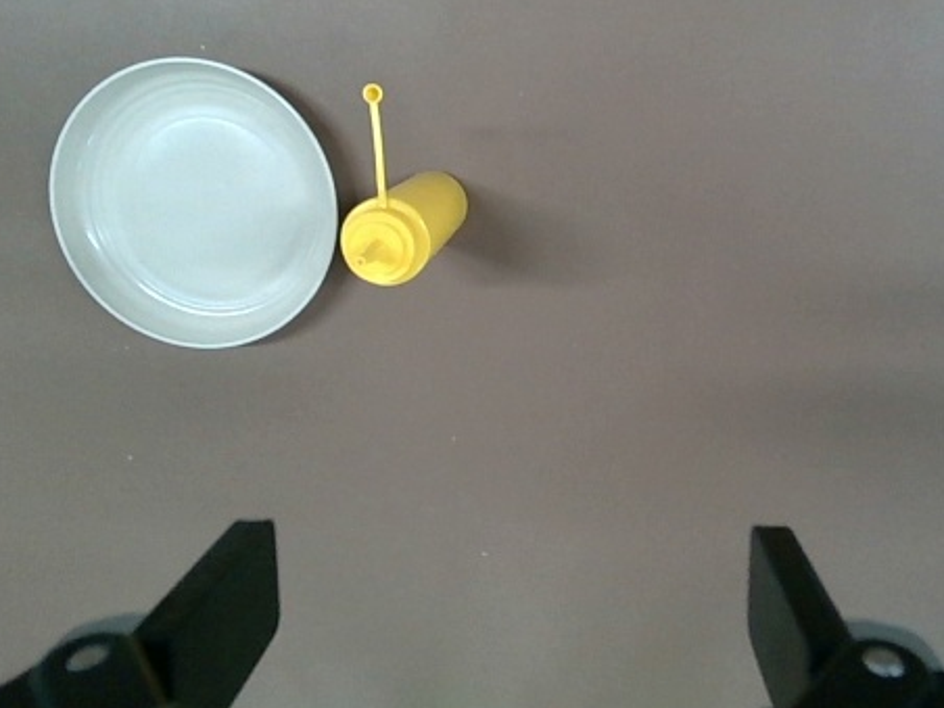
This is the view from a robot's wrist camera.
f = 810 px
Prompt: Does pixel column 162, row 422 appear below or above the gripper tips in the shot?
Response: In the shot, pixel column 162, row 422 is above the gripper tips.

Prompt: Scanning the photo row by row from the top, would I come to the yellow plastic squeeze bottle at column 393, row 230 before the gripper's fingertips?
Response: Yes.

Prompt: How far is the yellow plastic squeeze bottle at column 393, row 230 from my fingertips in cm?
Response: The yellow plastic squeeze bottle at column 393, row 230 is 26.7 cm away.

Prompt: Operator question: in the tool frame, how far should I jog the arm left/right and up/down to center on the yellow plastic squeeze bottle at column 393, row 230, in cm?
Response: In the gripper frame, pointing the fingers straight at the yellow plastic squeeze bottle at column 393, row 230 calls for a shift of 7.7 cm left and 4.1 cm up.

